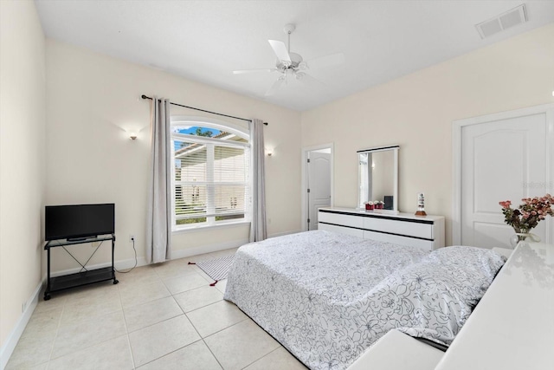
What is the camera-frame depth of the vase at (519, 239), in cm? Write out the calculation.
Opposite edges: (511, 245), (529, 233)
Actual size across the line of sight ~ 17.5 cm
Size in pixels = sqrt((529 - 511)**2 + (245 - 233)**2) = 22 px
Focal length ~ 240 px
Depth = focal length * actual size / size in pixels = 240 * 17.5 / 22 = 190.9 cm
